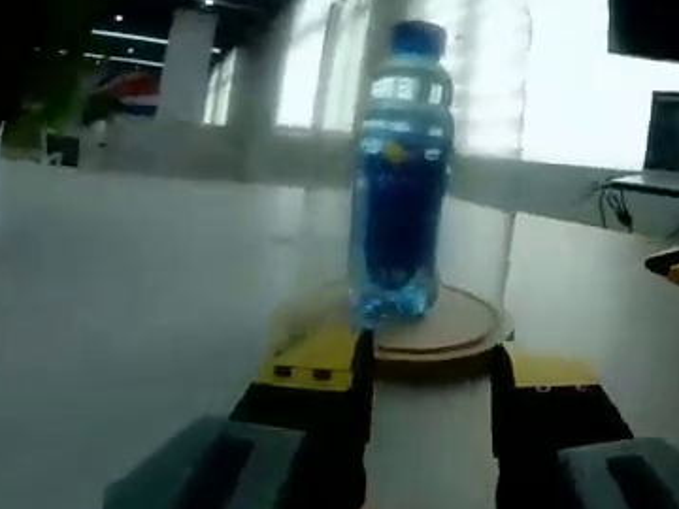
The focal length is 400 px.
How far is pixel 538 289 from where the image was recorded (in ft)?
1.322

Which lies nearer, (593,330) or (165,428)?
(165,428)

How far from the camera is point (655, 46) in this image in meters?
0.624

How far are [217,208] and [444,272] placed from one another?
0.575 m

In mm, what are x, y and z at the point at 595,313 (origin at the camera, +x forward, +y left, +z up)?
(324, -236, -69)

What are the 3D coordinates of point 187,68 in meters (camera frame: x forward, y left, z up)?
(4.473, 2.078, 2.173)

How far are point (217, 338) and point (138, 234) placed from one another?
0.299 meters

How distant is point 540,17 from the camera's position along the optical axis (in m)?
1.355

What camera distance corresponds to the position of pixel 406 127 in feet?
0.792

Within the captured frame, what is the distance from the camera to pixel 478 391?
8.60 inches

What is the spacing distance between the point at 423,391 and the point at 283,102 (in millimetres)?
4262

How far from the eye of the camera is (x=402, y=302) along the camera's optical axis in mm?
279

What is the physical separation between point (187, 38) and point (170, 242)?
16.441 ft

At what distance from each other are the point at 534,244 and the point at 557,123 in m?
1.029

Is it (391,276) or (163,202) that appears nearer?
(391,276)

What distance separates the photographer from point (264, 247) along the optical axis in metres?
0.520

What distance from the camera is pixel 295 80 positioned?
12.588 feet

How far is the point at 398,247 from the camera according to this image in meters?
0.268

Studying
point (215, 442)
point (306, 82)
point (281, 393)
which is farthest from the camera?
point (306, 82)

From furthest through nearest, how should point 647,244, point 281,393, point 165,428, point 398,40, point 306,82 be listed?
point 306,82 > point 647,244 > point 398,40 > point 165,428 > point 281,393

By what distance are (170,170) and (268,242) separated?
693 mm

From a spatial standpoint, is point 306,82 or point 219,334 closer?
point 219,334

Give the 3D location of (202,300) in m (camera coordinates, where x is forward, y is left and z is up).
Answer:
(0.328, 0.118, -0.043)
